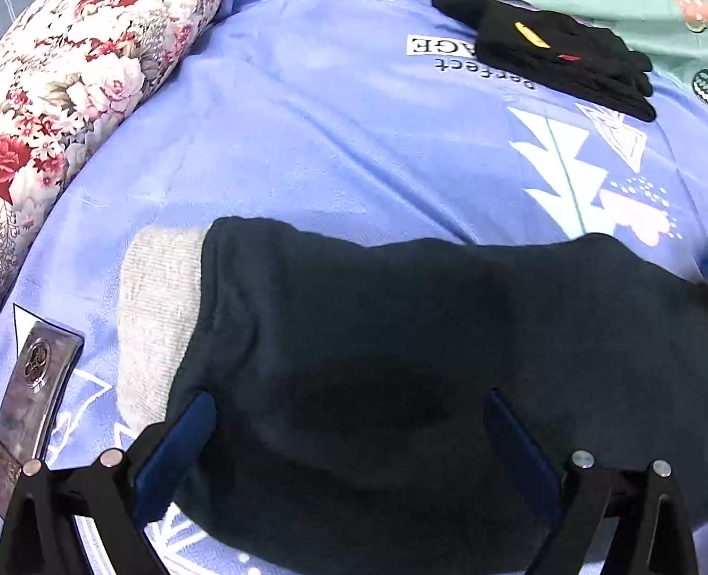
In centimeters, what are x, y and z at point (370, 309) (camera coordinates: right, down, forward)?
(0.5, 0.7, 10.9)

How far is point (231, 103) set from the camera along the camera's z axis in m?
0.238

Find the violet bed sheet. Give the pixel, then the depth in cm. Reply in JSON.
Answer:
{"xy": [320, 135], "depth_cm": 21.7}

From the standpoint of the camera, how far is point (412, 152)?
0.209 m

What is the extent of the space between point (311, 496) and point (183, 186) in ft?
0.690

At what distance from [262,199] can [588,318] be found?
7.68 inches

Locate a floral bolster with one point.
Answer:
(27, 135)

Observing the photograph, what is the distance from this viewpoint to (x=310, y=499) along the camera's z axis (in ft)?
0.297

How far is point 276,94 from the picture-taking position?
0.779ft

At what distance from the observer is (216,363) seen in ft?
0.330

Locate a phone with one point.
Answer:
[34,384]

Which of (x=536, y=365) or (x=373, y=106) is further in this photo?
(x=373, y=106)

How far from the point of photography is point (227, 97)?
24.2 centimetres

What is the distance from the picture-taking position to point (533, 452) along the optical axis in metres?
0.068

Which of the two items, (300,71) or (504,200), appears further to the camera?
(300,71)

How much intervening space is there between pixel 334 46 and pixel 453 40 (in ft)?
0.402

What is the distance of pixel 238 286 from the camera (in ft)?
0.372

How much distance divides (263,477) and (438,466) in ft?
0.193

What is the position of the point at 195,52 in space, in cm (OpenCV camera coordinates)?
(-20.7, -31.6, 31.5)

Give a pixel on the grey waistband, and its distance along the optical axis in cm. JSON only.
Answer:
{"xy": [154, 321], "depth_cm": 10.9}

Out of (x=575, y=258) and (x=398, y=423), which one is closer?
(x=398, y=423)
